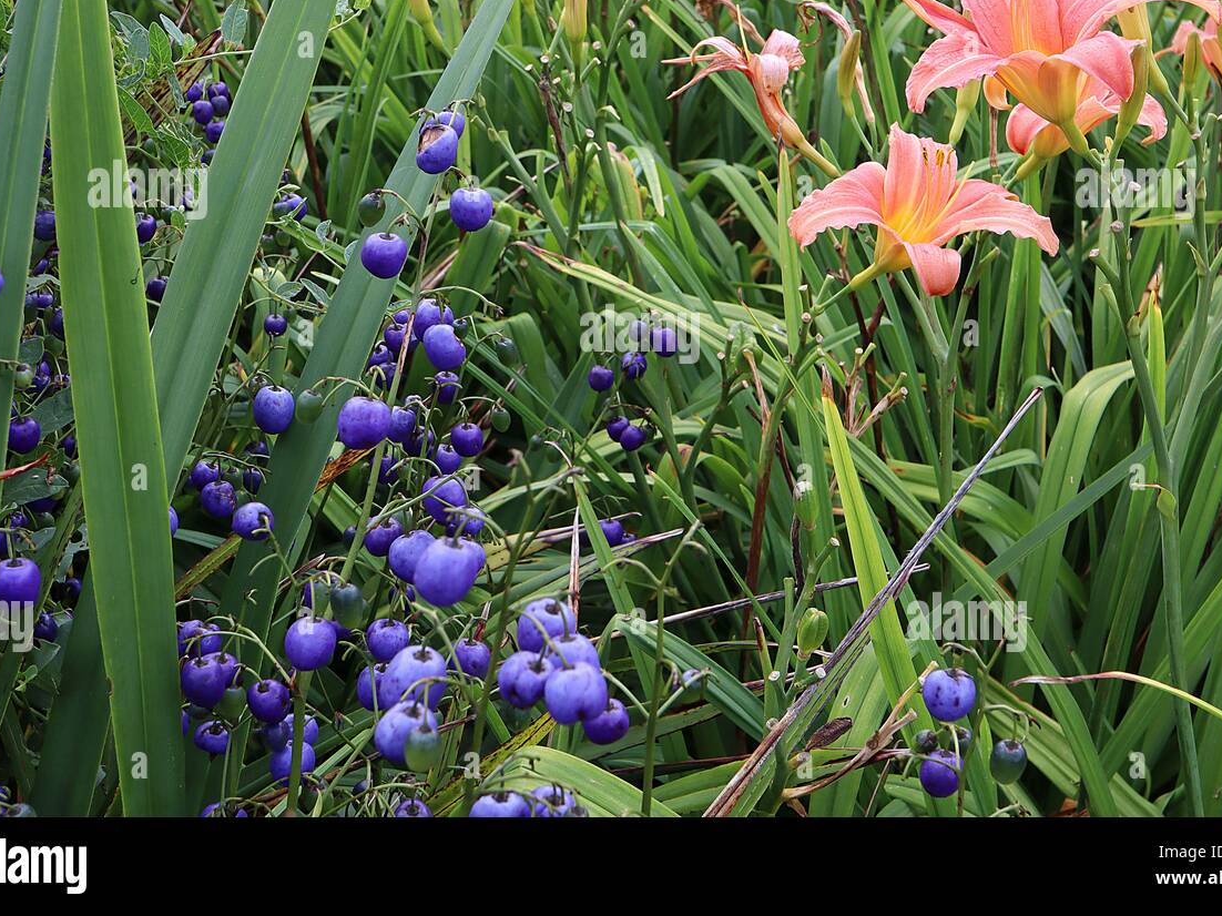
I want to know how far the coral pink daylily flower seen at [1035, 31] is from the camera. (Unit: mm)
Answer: Somewhere near 629 mm.
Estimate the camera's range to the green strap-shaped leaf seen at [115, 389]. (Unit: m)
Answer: I'd say 0.539 m.
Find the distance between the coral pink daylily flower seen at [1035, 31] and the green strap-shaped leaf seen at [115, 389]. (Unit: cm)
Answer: 33.3 cm
